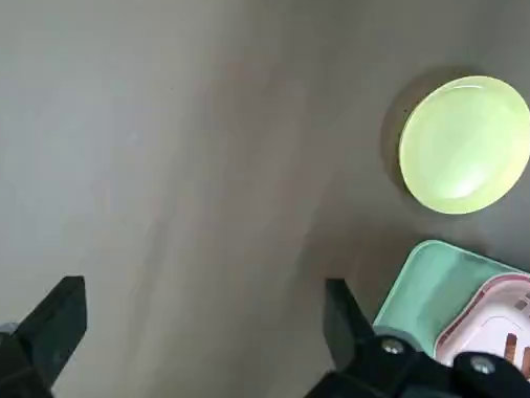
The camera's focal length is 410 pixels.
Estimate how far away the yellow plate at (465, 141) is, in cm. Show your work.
Physical size ≈ 18.4 cm
Opposite edges: (466, 76), (466, 212)
Size in the image = 212 - 76 = 136 px
Depth = focal length × physical size / size in the image = 410 × 18.4 / 136 = 55.5 cm
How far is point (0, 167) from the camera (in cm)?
49.1
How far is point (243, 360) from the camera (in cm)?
59.0
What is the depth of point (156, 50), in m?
0.48
